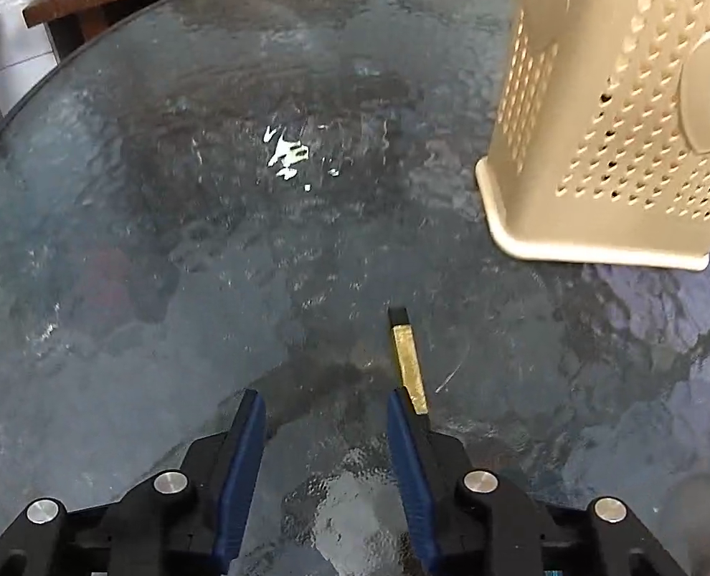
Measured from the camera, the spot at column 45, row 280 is 0.17 meters away.
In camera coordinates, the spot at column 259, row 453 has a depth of 0.11 meters.
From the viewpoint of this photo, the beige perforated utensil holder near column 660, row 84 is 0.10 meters away.
